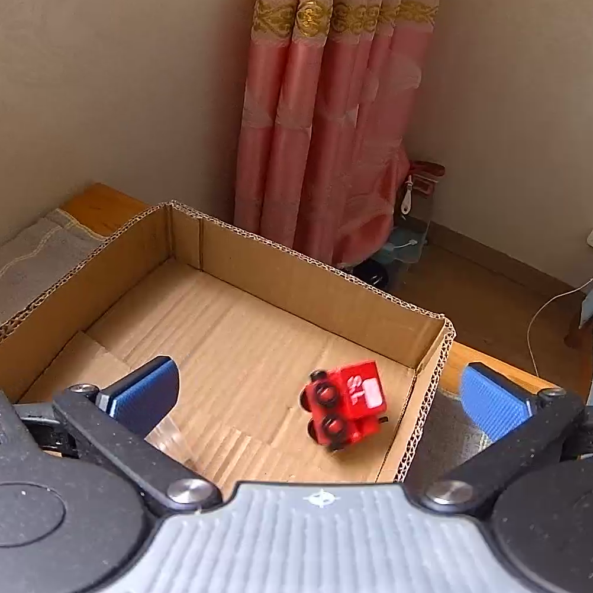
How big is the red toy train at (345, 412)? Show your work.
Actual size ≈ 5.2 cm
Edges: (334, 368), (354, 444)
Size in the image = √((354 − 334)² + (444 − 368)²) = 79 px
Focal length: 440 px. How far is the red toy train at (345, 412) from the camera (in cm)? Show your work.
Distance from the camera = focal length × actual size ÷ size in the image = 440 × 5.2 ÷ 79 = 29.0 cm
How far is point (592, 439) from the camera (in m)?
0.077
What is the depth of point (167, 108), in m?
0.554
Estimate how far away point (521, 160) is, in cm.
115.7
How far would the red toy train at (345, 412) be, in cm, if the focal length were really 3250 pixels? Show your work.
Distance from the camera = focal length × actual size ÷ size in the image = 3250 × 5.2 ÷ 79 = 213.9 cm
